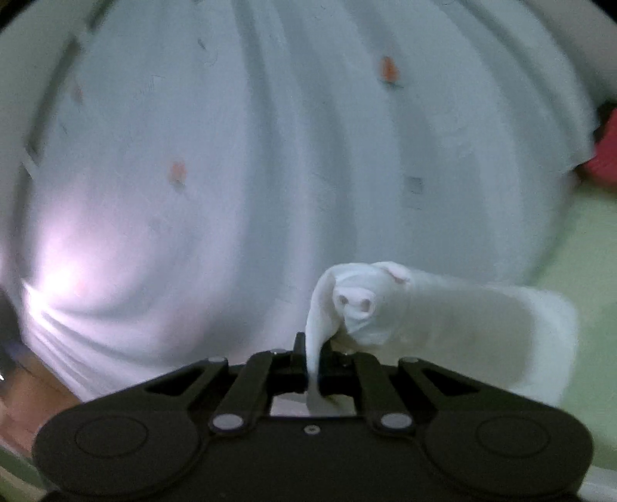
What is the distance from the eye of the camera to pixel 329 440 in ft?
0.164

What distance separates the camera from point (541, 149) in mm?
373

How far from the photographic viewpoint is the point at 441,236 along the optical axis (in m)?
0.441

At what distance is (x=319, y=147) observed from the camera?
415 millimetres

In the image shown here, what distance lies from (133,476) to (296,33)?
0.549m

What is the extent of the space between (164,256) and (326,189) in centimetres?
32.7

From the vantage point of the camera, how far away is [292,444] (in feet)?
0.161

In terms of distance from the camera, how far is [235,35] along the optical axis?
0.380m

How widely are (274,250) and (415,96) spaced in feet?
1.121

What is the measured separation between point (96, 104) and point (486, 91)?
2.677 feet

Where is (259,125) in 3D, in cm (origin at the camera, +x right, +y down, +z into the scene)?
(-9.1, -22.9, 41.7)

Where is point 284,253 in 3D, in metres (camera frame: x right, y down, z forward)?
(-0.051, -0.023, 0.462)

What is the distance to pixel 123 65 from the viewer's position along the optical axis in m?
0.410

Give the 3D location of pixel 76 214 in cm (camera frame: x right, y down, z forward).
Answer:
(-58.5, -12.9, 50.6)

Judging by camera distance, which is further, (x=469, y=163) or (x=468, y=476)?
(x=469, y=163)

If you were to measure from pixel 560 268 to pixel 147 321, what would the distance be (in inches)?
30.75

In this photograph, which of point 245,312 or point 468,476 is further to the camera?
point 245,312

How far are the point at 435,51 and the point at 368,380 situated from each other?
0.506m

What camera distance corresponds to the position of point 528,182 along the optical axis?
0.394 meters

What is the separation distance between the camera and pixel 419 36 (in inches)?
13.28

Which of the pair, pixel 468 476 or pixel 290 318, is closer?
pixel 468 476
